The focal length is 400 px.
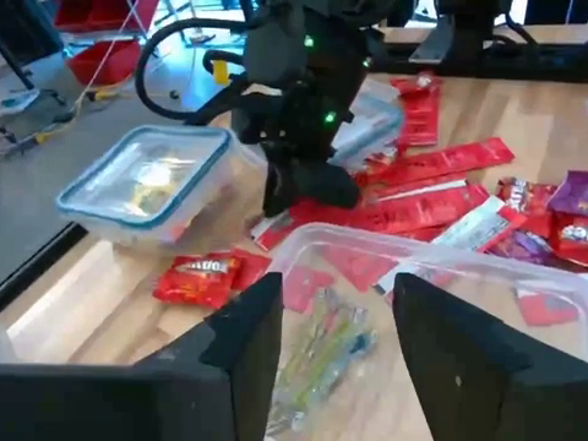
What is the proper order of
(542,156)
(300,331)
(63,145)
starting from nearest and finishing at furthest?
1. (300,331)
2. (542,156)
3. (63,145)

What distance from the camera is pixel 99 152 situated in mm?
2499

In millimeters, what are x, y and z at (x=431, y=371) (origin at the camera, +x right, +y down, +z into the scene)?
(28, 31, 80)

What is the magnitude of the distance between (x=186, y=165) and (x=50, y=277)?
0.717 ft

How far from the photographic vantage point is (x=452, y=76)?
614mm

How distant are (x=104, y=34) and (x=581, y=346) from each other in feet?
13.07

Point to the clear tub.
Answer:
[485, 265]

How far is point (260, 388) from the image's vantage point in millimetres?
78

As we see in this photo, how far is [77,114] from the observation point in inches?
118.31

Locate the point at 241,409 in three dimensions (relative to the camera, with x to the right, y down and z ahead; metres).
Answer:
(-0.009, 0.031, 0.064)

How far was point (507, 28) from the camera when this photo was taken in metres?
0.66

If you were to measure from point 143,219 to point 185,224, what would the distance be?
0.05 meters

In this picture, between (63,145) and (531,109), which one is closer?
(531,109)

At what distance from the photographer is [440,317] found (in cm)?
7.6

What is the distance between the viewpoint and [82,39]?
134.14 inches

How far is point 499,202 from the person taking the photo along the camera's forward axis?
40.0cm

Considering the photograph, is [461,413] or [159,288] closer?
[461,413]

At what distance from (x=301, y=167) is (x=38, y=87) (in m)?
3.68
